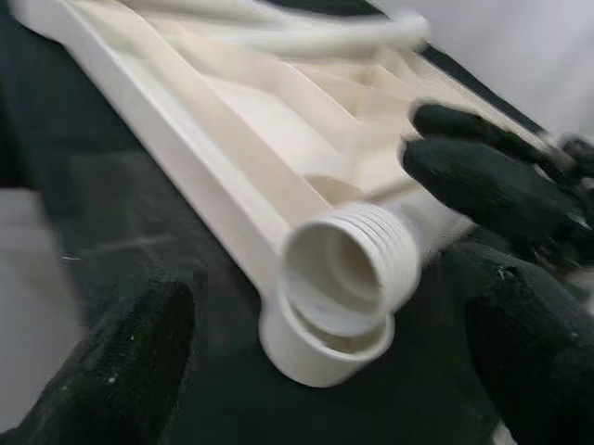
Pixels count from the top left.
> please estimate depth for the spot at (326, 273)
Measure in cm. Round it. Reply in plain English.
Along the camera's viewing axis, the spot at (326, 273) is 18cm out.
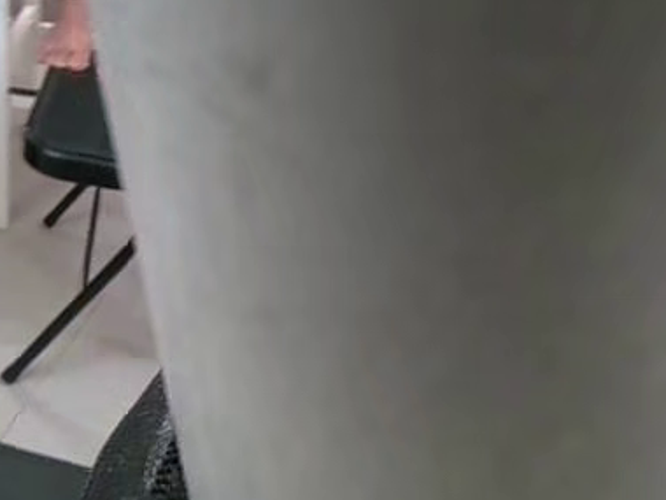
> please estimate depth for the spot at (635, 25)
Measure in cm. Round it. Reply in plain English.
Along the camera's viewing axis, the spot at (635, 25) is 4cm out.
